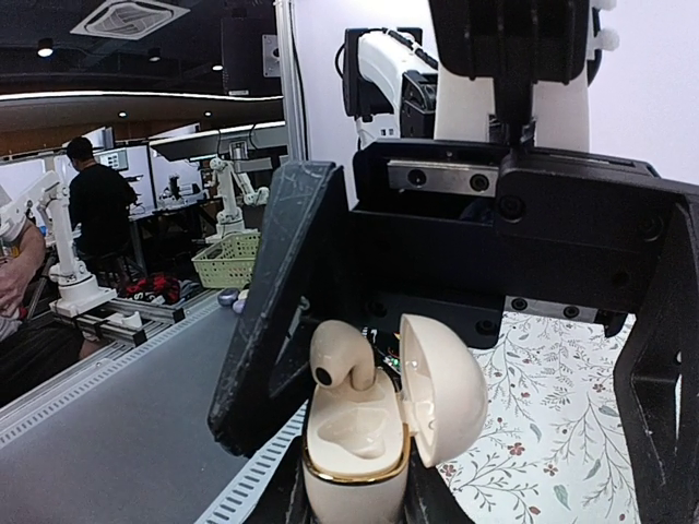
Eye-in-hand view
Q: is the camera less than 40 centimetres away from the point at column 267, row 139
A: no
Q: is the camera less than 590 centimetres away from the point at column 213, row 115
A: yes
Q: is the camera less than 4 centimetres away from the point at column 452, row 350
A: no
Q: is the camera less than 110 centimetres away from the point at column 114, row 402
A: yes
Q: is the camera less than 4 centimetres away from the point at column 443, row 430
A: no
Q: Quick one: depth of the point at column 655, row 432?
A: Its depth is about 6.1 centimetres.
